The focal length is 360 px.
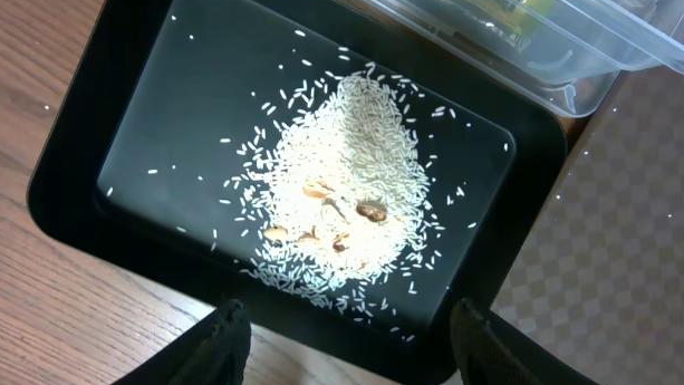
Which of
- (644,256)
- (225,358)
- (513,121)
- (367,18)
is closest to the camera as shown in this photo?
(225,358)

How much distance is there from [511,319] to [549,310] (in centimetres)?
2.9

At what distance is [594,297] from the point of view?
26.4 centimetres

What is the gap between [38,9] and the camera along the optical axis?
0.23m

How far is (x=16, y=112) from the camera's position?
0.776 feet

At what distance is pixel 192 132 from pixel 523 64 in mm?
224

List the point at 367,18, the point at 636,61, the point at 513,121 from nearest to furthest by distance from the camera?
1. the point at 636,61
2. the point at 367,18
3. the point at 513,121

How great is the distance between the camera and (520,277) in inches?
10.27

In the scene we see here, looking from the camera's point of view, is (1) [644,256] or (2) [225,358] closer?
(2) [225,358]

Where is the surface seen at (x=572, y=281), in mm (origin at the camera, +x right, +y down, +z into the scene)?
(170, 66, 262)

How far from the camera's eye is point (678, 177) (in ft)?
0.84

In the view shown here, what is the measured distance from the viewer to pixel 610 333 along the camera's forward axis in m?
0.27

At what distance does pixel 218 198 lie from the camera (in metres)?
0.24

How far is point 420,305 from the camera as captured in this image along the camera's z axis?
25.8 centimetres

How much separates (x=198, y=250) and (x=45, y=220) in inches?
3.34

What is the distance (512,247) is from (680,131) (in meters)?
0.16

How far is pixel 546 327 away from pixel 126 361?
0.998ft

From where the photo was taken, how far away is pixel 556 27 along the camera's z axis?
177 mm

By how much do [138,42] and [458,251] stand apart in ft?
0.82

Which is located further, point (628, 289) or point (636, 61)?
point (628, 289)

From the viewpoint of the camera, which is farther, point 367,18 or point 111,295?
point 111,295

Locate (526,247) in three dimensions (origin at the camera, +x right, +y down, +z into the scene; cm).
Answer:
(13.3, 3.9, 25.8)

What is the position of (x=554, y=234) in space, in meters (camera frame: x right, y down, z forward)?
(0.153, 0.031, 0.258)
